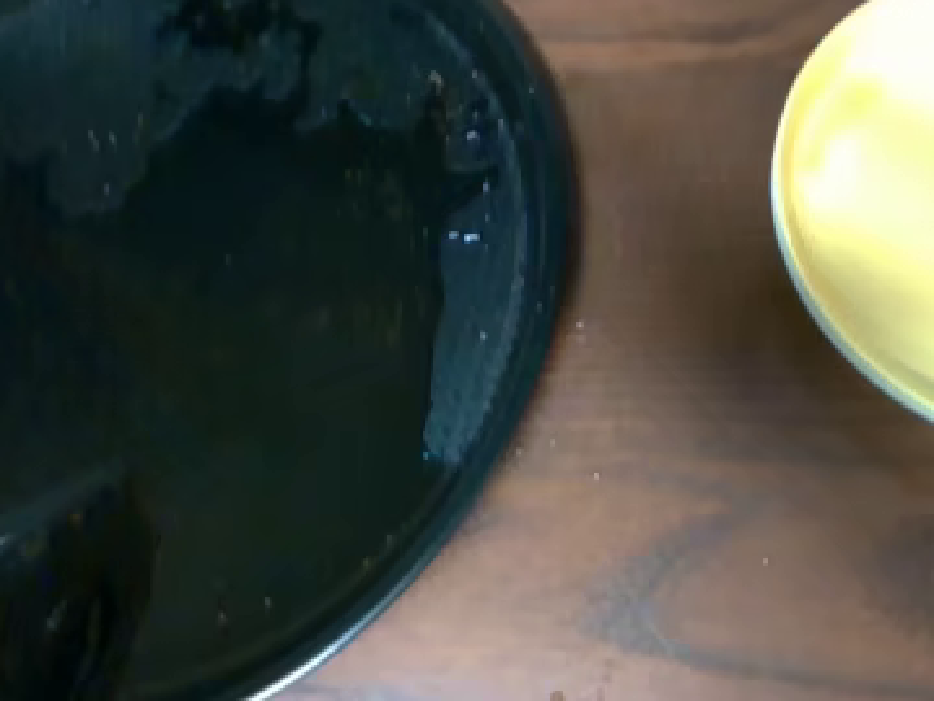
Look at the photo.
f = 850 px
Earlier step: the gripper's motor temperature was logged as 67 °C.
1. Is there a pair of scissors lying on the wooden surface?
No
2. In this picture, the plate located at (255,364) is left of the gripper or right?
left
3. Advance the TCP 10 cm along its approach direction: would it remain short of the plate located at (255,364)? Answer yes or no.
yes
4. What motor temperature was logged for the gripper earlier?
67 °C
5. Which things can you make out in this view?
A black dish or pan, a yellow dish, a wooden table, crumbs, a dark object in the corner
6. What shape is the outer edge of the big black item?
Round
